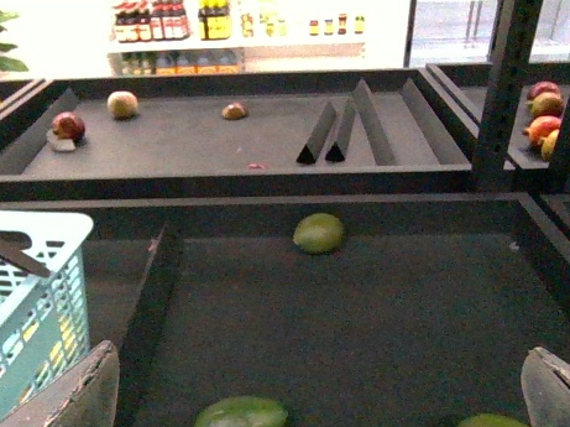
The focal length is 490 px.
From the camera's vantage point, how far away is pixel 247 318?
69.9 centimetres

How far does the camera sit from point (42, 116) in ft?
4.369

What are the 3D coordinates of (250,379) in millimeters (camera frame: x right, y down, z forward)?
(-43, 208, 602)

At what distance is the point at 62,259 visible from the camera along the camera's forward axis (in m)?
0.504

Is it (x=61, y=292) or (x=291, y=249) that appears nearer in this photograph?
(x=61, y=292)

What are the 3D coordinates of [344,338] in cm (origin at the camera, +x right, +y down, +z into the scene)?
(8.1, 17.1, 66.4)

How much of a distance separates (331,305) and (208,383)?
224mm

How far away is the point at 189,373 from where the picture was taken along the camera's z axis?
0.611 metres

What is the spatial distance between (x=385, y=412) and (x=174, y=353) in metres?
0.280

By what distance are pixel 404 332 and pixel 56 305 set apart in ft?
1.462

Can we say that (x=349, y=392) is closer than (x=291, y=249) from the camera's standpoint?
Yes

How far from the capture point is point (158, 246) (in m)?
0.771

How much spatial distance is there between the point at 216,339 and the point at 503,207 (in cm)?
54.3

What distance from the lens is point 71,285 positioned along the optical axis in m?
0.557

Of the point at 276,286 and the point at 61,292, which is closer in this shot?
the point at 61,292

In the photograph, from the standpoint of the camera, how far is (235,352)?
2.109ft

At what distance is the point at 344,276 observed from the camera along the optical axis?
786 millimetres
